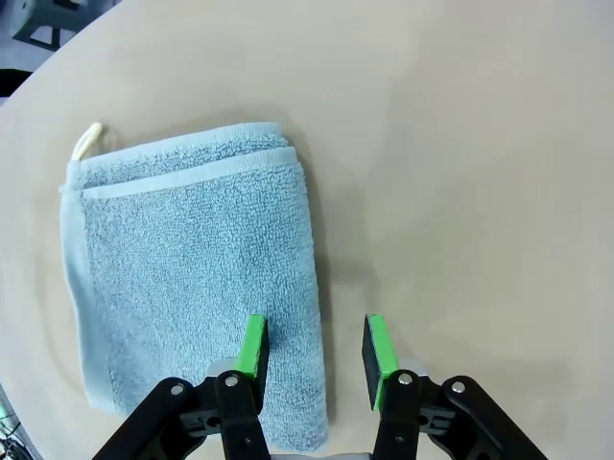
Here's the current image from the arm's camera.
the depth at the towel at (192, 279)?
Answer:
roughly 16.0 cm
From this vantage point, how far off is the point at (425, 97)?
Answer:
roughly 13.6 cm
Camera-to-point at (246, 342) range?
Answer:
roughly 12.2 cm
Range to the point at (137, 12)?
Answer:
roughly 17.1 cm
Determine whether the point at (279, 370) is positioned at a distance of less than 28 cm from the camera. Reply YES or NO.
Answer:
YES
